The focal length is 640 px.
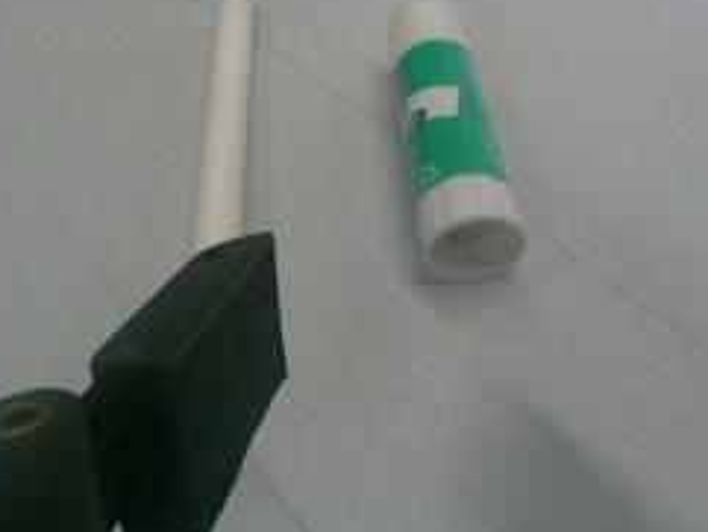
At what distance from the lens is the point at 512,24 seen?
0.229 m

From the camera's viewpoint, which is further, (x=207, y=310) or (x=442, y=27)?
(x=442, y=27)

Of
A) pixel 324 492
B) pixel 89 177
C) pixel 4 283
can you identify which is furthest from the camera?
pixel 89 177

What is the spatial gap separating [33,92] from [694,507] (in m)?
0.235

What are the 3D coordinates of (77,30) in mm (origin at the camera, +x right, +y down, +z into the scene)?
(-103, -90, 254)

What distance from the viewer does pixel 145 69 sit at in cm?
23.5

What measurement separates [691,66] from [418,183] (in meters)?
0.120

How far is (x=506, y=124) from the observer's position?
19.6 cm

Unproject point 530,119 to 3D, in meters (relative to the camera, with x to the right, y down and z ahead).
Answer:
(0.057, -0.047, 0.197)

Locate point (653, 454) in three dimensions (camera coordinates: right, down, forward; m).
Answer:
(0.064, 0.040, 0.130)

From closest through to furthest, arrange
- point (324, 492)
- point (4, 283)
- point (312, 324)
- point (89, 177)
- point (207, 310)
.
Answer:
point (207, 310) < point (324, 492) < point (312, 324) < point (4, 283) < point (89, 177)

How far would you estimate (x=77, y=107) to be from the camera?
0.225m

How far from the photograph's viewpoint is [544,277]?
0.160 m

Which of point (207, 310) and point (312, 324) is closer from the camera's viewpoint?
point (207, 310)

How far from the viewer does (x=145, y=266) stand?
7.05 inches

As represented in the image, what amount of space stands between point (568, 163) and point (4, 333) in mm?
157

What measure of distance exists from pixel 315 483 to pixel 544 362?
0.058 meters

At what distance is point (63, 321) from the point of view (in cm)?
17.1

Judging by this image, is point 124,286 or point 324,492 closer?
point 324,492

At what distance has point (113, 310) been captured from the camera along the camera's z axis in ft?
0.564

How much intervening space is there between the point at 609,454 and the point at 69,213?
0.159 m

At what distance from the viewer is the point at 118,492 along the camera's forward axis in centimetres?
7.2

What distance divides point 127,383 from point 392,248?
110mm
